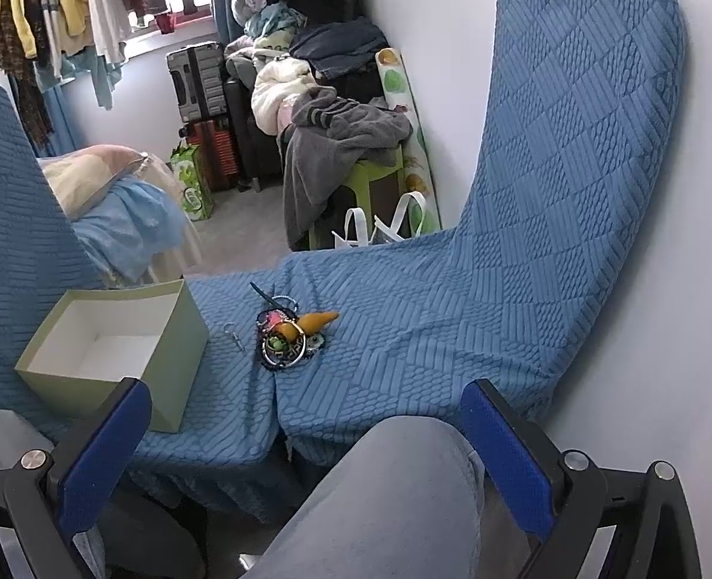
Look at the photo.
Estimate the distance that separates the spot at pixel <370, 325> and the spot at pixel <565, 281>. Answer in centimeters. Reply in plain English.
The direct distance between the spot at pixel <370, 325> and the spot at pixel <565, 281> works out to 28.1 cm.
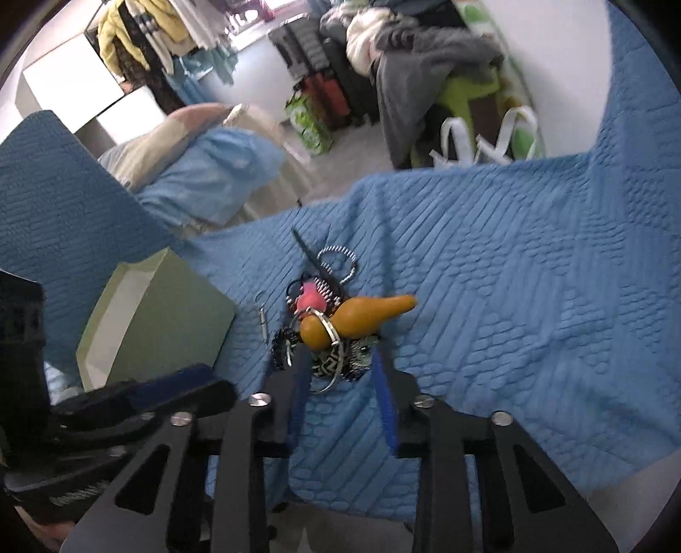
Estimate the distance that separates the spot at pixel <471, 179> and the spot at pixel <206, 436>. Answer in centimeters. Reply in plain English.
The direct distance between the spot at pixel <471, 179> and the spot at pixel <206, 436> works out to 32.1 cm.
